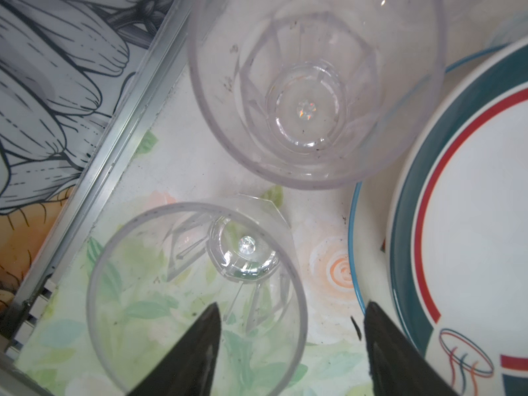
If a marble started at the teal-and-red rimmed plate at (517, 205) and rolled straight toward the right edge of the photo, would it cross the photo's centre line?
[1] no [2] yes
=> [1] no
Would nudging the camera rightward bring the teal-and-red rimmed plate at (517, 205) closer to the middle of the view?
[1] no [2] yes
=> [2] yes
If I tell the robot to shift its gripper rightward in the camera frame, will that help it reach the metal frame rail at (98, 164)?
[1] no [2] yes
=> [1] no
